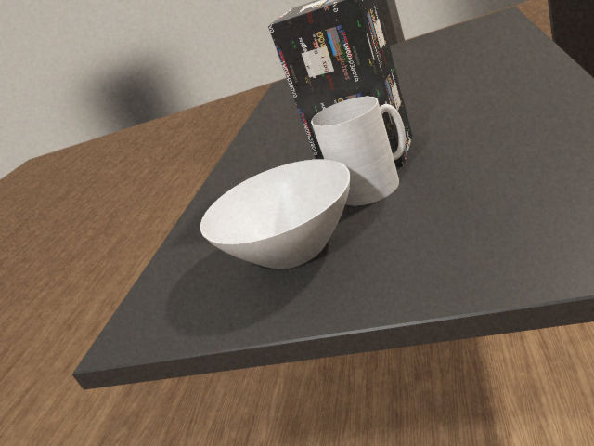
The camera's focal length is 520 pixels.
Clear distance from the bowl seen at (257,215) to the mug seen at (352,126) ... 0.8 cm
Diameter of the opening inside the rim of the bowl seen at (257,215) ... 19.2 cm
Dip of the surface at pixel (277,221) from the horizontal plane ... 49°
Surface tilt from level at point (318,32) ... 90°
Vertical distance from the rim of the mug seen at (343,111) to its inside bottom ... 11.7 cm
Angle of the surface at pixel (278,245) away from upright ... 28°
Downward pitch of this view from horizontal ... 27°
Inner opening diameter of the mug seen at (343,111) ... 9.0 cm
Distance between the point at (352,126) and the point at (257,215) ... 17.8 cm
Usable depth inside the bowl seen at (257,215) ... 7.5 cm
